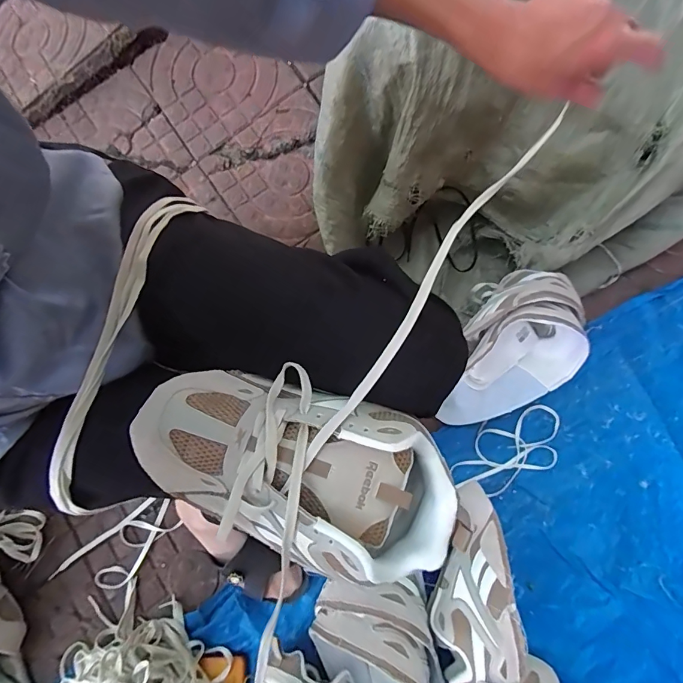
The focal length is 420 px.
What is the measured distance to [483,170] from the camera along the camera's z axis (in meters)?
0.658

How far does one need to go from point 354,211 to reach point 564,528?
599 millimetres

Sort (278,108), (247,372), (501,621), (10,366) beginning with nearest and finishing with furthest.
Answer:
(10,366)
(247,372)
(501,621)
(278,108)

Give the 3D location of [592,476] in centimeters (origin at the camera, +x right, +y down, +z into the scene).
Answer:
(40.3, 21.6, 68.1)

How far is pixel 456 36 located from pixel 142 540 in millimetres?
753

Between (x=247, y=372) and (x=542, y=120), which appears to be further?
(x=542, y=120)

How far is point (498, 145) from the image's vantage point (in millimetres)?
629

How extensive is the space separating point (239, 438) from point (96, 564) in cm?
53.9

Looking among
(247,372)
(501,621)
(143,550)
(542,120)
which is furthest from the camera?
(143,550)

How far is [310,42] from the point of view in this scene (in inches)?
12.61

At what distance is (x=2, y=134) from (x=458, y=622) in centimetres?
62.7

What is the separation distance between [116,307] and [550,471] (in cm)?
66.2

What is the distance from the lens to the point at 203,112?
2.676 feet

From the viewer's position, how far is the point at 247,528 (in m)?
0.337

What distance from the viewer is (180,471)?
1.033ft

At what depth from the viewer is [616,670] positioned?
0.616 metres

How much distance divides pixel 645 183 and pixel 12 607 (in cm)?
106.8

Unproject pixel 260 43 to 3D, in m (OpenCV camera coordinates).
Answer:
(-0.061, -0.226, 0.321)

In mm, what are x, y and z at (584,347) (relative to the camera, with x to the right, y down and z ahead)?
(350, 8, 611)

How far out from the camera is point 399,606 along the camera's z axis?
51.1 centimetres

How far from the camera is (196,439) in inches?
12.13

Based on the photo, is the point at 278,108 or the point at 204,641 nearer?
the point at 204,641

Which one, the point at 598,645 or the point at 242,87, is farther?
the point at 242,87
